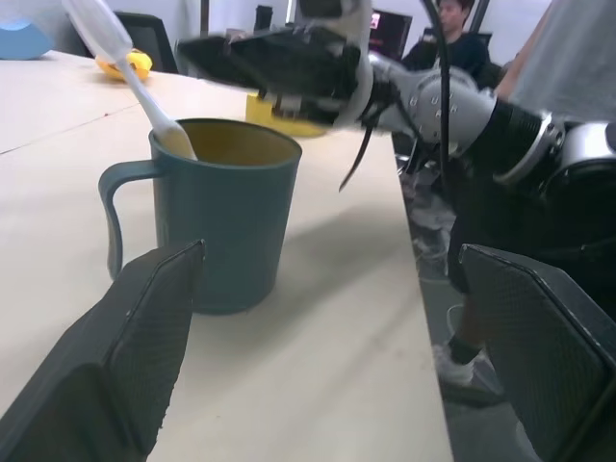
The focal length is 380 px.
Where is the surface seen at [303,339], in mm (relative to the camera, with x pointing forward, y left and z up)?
(222, 2, -63)

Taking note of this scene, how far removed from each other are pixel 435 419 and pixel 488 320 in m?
0.13

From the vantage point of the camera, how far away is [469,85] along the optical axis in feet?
0.99

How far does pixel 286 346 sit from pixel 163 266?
0.498 ft

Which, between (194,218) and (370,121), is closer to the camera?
(194,218)

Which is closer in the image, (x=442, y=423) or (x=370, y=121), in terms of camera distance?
(x=442, y=423)

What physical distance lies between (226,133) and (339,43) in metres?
0.09

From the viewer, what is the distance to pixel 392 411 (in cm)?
19.1

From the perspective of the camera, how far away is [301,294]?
0.840 feet

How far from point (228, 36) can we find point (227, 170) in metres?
0.09

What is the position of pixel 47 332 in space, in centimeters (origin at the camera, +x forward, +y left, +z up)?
(19.8, 13.8, -5.3)

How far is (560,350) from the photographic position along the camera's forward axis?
0.06 metres

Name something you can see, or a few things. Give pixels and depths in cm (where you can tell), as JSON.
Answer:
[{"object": "person", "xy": [460, 50]}, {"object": "mug", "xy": [226, 211], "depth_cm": 19.5}]

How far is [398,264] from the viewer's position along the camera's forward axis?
308 mm

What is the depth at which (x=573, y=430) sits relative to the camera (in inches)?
2.39

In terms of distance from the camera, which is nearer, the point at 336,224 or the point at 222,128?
the point at 222,128

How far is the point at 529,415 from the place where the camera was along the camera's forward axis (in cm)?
7.1

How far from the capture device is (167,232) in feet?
0.68
